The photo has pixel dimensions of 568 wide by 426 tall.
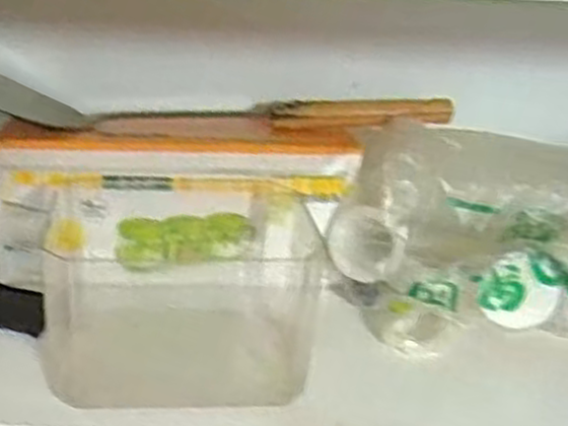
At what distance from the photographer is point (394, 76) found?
77.3cm

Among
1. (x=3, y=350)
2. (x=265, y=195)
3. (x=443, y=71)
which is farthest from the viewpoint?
(x=443, y=71)

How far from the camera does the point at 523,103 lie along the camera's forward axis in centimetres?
71.9

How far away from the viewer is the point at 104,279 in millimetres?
554

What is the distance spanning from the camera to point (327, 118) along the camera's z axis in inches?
24.02

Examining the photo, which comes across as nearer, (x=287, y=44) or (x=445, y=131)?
(x=445, y=131)

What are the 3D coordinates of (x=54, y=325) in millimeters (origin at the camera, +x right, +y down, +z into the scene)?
(-162, 79, 531)

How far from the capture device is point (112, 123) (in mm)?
587

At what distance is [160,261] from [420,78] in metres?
0.34

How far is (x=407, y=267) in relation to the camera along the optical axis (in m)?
0.58

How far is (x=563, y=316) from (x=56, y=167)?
0.38 meters

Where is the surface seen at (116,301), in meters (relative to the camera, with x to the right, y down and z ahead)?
(-0.122, 0.065, 0.552)

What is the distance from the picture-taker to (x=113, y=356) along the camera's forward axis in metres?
0.54

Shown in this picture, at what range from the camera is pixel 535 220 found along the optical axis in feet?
1.92

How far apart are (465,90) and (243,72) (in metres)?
0.22

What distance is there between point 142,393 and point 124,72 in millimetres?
337

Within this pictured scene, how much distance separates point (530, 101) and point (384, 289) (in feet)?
0.85

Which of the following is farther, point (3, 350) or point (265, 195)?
point (265, 195)

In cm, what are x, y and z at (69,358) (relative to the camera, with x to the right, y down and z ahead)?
(-15.0, 10.2, 52.8)

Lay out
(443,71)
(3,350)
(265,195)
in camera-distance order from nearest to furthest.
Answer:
1. (3,350)
2. (265,195)
3. (443,71)

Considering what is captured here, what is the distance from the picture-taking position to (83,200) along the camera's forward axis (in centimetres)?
55.7

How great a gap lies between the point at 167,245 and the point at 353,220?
141mm
